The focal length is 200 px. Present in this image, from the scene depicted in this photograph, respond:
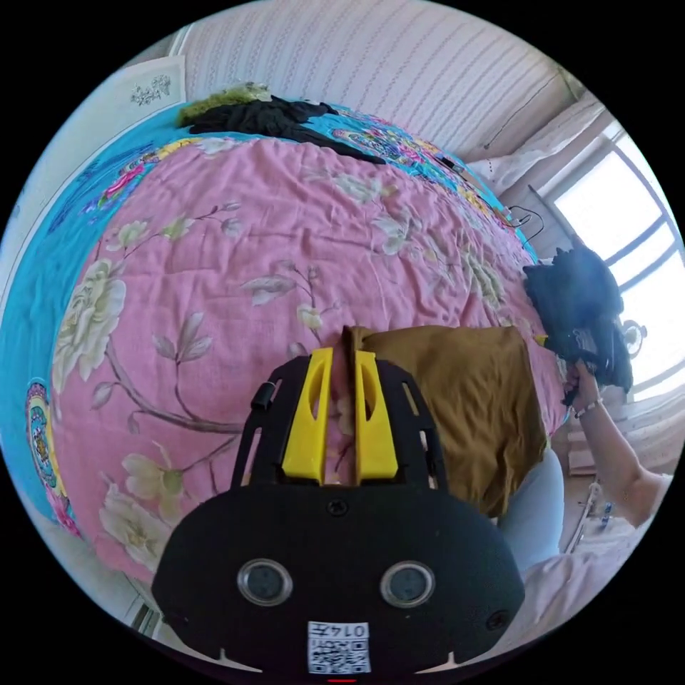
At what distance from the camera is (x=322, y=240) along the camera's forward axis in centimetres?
27.3

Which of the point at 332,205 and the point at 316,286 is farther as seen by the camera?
the point at 332,205

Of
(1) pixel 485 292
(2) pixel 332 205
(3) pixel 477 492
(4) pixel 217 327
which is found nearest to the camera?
(4) pixel 217 327

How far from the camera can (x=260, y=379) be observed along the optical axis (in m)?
0.186

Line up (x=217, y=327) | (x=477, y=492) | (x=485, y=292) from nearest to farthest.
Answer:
(x=217, y=327) < (x=477, y=492) < (x=485, y=292)

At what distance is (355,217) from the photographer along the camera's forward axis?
321 millimetres

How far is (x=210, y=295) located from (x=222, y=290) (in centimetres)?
1.6

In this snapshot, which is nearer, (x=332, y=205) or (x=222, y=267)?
(x=222, y=267)

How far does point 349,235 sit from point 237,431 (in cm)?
31.7

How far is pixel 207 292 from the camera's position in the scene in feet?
0.639

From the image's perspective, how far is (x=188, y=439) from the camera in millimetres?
143

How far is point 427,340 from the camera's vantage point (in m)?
0.267

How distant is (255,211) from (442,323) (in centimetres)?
35.7

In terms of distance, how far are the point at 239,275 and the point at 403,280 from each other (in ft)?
0.811

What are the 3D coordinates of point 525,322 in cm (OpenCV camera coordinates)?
(54.3, -8.1, 46.0)

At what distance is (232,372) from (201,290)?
0.110 m

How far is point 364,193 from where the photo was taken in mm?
357

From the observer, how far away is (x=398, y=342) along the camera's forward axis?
248 mm

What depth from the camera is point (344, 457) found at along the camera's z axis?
0.196m

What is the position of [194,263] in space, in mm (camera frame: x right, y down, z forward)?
(-195, -110, 200)

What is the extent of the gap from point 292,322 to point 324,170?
385 millimetres

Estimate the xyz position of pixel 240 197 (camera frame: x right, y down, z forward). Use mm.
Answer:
(-172, -248, 244)

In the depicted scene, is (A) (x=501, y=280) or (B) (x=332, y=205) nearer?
(B) (x=332, y=205)
